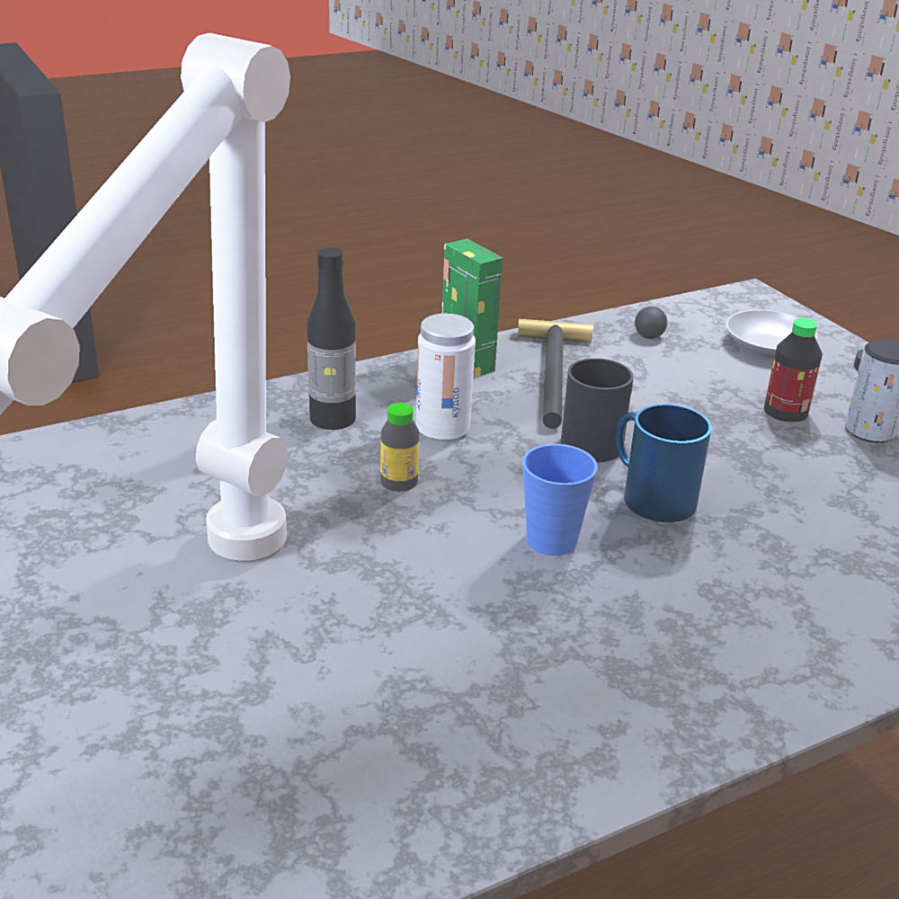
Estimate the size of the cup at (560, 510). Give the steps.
Actual size ≈ 12.2 cm
Edges: (560, 444), (560, 555)
Apparent size = 555 - 444 = 111 px
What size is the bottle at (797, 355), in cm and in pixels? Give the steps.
Actual size ≈ 14.0 cm
Edges: (783, 421), (806, 318)
Apparent size = √((806 - 783)² + (421 - 318)²) = 106 px
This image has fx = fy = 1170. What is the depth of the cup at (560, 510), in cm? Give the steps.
Distance from the camera = focal length · actual size / apparent size = 1170 · 12.2 / 111 = 128.6 cm
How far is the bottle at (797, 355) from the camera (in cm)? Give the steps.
Distance from the camera = focal length · actual size / apparent size = 1170 · 14.0 / 106 = 154.5 cm
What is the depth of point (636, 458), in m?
1.338
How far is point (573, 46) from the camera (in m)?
4.897
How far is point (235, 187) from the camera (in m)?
1.069
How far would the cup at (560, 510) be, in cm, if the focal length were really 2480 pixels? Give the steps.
Distance from the camera = focal length · actual size / apparent size = 2480 · 12.2 / 111 = 272.6 cm
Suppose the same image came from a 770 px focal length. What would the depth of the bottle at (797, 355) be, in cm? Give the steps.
Distance from the camera = focal length · actual size / apparent size = 770 · 14.0 / 106 = 101.7 cm
